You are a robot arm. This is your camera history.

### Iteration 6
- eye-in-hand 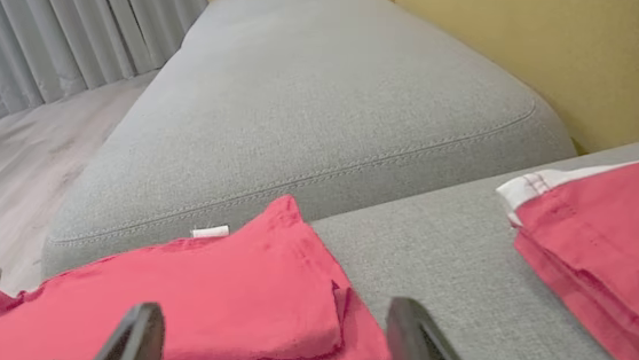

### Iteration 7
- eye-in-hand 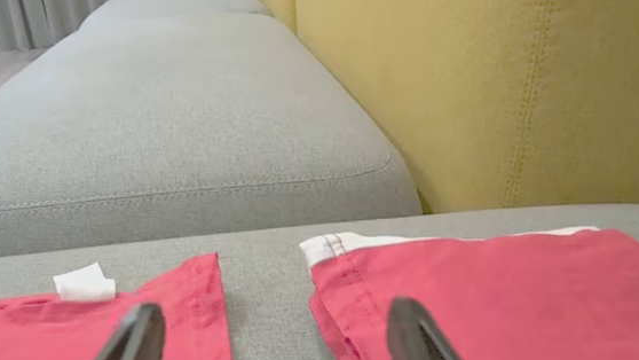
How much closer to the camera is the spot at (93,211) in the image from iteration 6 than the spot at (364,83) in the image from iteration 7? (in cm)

29.3 centimetres


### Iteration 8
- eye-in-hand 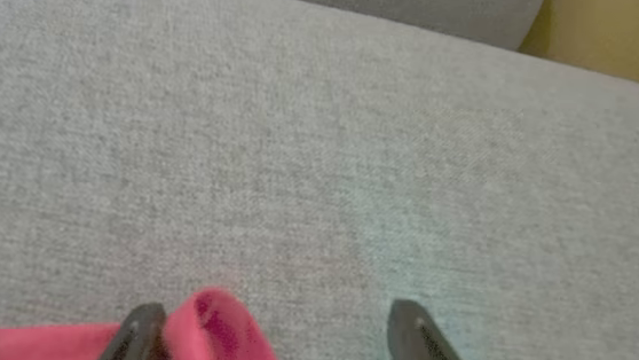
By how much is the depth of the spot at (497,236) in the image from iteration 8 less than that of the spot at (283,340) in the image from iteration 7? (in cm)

9.5 centimetres


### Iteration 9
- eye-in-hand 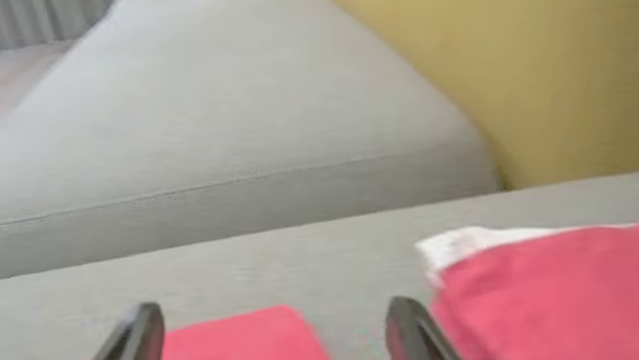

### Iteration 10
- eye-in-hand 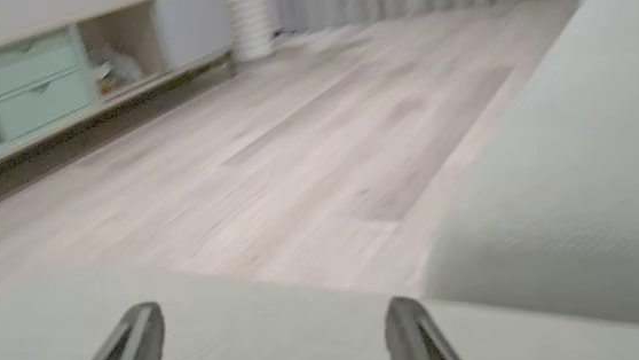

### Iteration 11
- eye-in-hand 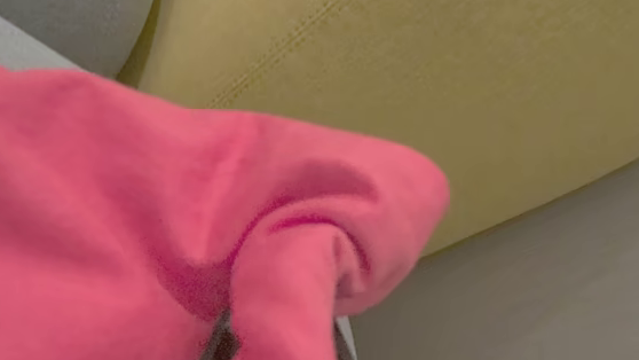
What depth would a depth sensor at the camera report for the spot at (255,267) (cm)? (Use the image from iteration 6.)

30.6 centimetres

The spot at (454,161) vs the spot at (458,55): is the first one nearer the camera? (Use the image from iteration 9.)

yes

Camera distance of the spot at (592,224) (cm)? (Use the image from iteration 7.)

39.0 centimetres

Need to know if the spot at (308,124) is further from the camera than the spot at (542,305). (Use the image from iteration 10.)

yes

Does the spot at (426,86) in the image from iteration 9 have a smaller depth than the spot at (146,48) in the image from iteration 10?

yes

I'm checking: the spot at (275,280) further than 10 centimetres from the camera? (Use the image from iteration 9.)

yes

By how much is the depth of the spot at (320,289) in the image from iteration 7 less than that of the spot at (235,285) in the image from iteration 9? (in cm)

4.6 centimetres

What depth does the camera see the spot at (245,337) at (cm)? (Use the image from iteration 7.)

23.6 centimetres

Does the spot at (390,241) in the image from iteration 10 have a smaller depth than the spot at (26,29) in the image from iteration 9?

yes

